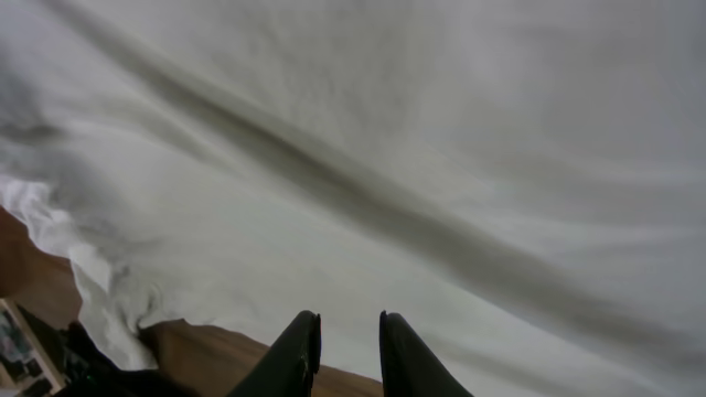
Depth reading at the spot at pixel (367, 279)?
153 mm.
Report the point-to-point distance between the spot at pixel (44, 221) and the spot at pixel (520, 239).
450 mm.
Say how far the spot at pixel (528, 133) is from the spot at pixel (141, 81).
183 mm.
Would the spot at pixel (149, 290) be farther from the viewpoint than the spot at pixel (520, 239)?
Yes.
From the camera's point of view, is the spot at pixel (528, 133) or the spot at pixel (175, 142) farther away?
The spot at pixel (175, 142).
